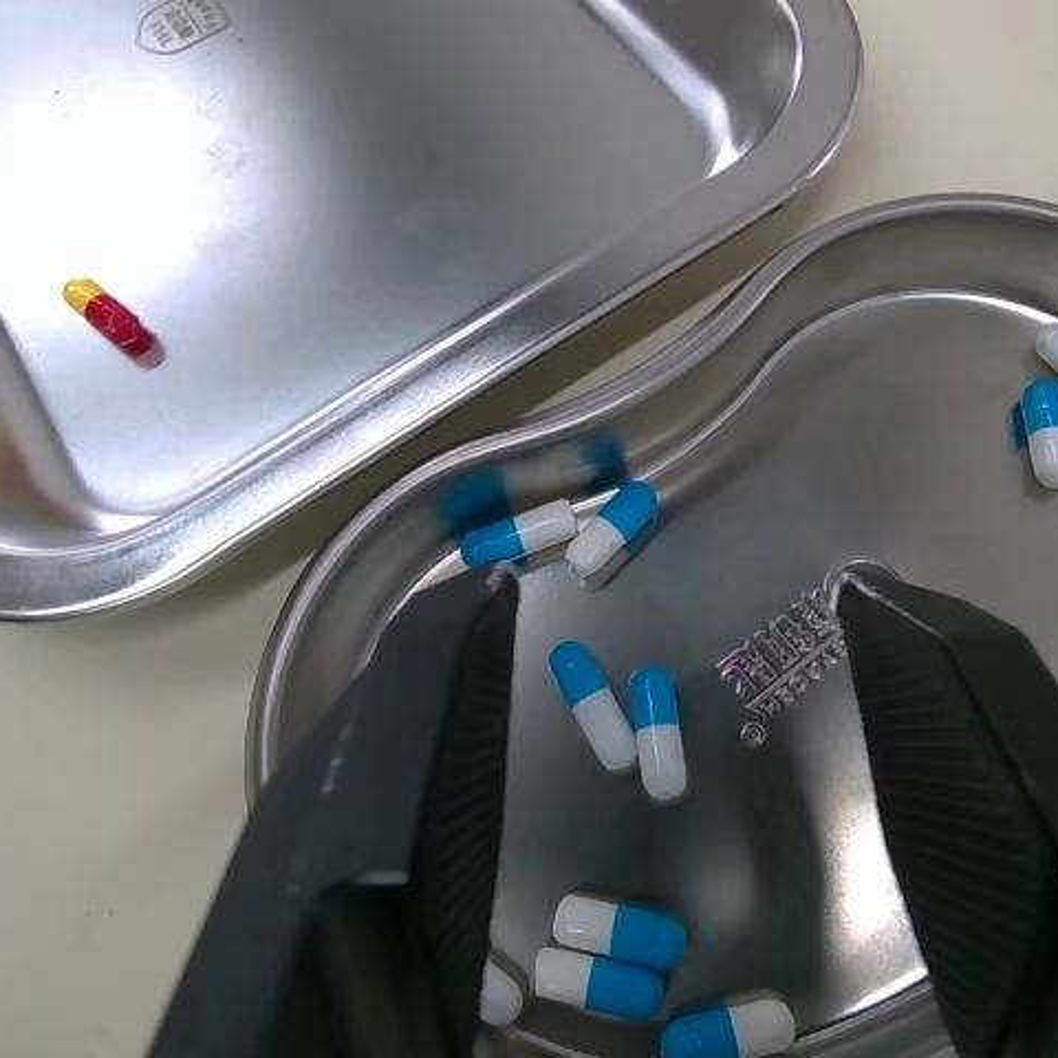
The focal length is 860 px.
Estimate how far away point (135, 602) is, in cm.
13.9
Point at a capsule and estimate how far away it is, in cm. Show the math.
Location: (109, 316)
Edges: (70, 282), (148, 350)
Apparent size = √((148 − 70)² + (350 − 282)²) = 103 px
Real size ≈ 2.2 cm
Depth = focal length × real size ÷ apparent size = 860 × 2.2 ÷ 103 = 18.4 cm
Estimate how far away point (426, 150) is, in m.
0.199
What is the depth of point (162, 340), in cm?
18.6
